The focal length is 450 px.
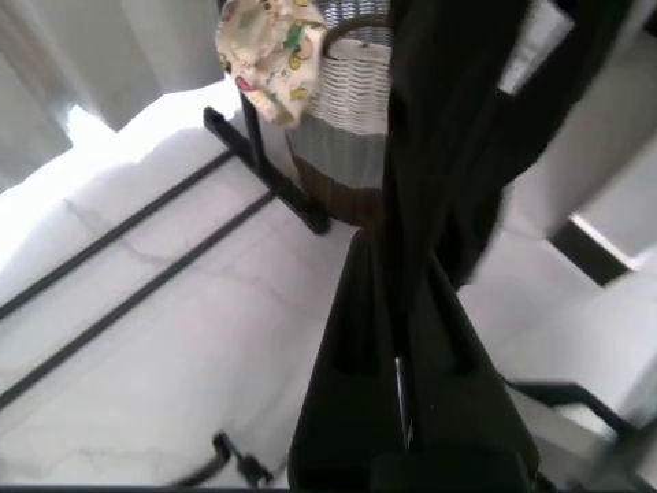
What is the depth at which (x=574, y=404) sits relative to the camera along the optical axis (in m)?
0.57

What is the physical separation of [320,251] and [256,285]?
14.8 cm

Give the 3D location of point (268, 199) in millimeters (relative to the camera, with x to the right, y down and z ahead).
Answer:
(-129, -101, 969)

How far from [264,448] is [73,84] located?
2.542ft

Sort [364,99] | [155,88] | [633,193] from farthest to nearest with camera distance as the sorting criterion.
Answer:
1. [155,88]
2. [633,193]
3. [364,99]

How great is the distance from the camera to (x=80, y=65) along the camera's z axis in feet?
2.81

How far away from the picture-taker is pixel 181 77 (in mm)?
1015

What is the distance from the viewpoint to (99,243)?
0.91 m

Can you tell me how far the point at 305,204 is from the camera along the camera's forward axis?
37.13 inches

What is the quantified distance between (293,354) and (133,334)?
298 mm

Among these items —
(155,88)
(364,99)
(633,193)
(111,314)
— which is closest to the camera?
(364,99)

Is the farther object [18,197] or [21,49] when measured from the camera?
[18,197]

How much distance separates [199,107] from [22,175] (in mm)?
393

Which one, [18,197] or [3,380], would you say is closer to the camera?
[3,380]

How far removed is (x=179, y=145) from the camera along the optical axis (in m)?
1.02

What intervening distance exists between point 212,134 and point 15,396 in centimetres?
63.8

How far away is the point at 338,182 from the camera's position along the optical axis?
2.585 feet

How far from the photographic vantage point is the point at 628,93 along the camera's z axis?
1.13 meters

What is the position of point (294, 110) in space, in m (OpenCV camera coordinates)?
(-0.043, -0.176, 0.580)

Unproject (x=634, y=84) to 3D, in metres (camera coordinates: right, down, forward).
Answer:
(0.814, -0.432, 1.146)

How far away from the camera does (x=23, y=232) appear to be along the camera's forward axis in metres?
0.91

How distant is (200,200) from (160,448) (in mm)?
486
